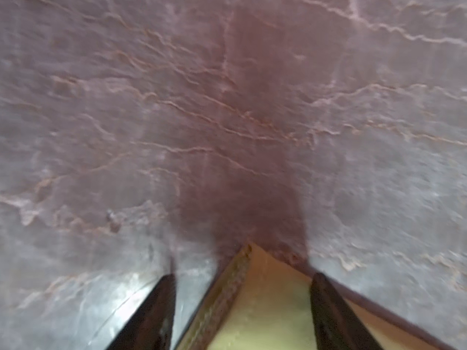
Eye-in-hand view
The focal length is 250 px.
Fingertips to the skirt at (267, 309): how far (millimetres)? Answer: Distance is 13 mm.
